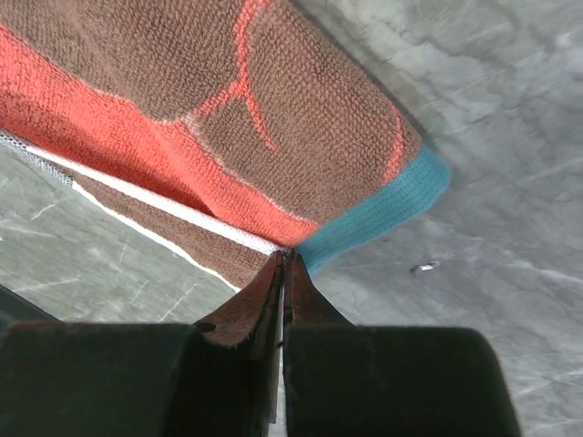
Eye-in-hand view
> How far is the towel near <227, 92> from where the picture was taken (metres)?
0.115
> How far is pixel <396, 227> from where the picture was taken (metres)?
0.137
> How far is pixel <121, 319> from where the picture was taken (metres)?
0.257
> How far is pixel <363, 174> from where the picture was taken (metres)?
0.119
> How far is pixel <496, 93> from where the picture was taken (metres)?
0.098
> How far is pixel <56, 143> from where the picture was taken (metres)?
0.149
